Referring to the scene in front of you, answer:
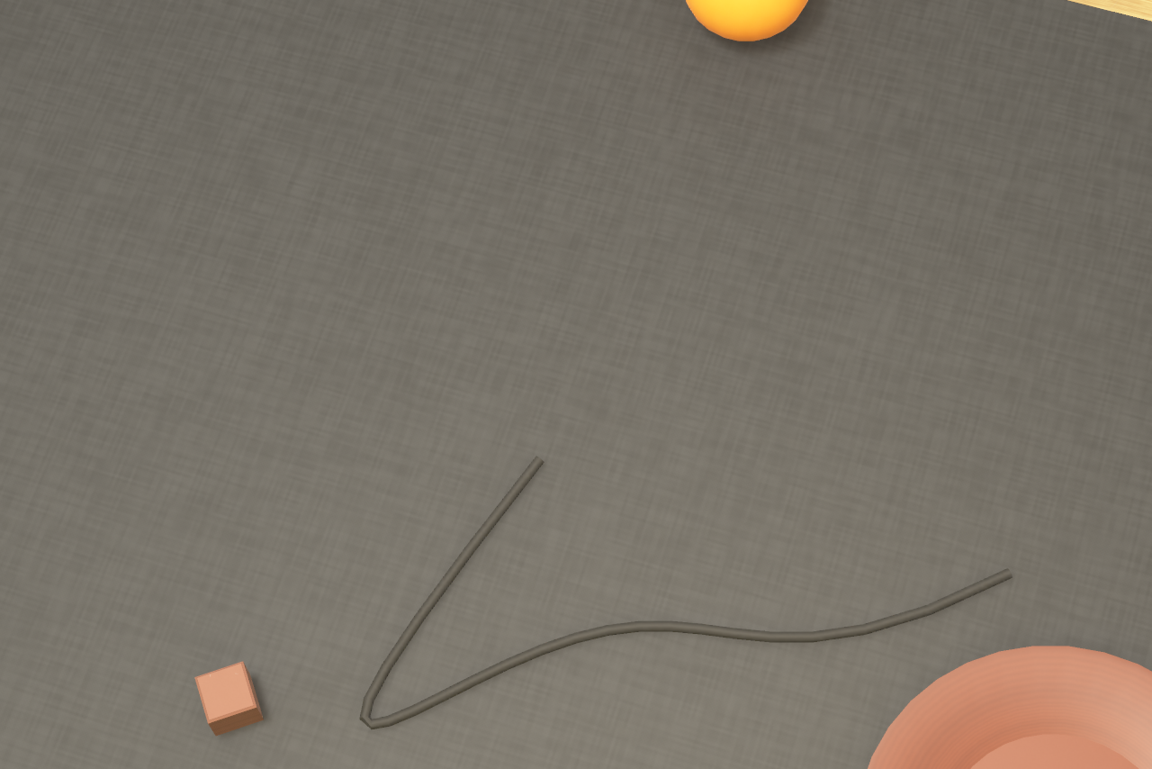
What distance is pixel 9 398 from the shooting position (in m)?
1.479

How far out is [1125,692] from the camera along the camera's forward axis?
1370 millimetres

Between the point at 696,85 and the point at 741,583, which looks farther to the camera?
the point at 696,85

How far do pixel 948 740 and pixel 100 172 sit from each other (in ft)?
2.005

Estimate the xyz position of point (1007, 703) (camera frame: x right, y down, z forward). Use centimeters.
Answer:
(23.4, 17.3, 137.2)

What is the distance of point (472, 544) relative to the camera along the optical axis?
1426 millimetres

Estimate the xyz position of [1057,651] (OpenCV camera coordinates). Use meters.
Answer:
(0.262, 0.146, 1.378)

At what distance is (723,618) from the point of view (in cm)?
140.9

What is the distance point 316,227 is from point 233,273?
5.7cm

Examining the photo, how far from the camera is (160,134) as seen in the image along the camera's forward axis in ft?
5.073

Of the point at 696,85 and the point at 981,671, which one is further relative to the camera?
the point at 696,85

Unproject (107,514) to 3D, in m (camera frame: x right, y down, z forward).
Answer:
(-0.268, 0.075, 1.448)

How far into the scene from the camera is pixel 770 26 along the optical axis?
1.515 m

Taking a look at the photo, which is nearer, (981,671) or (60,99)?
(981,671)

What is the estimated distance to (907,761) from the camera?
1.360 meters

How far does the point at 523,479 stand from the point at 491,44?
0.958 ft

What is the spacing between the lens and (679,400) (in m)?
1.462

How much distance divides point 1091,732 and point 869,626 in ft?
0.433

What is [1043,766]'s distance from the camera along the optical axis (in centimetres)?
136.4

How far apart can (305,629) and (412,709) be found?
0.079m

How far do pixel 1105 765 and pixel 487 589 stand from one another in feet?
1.156
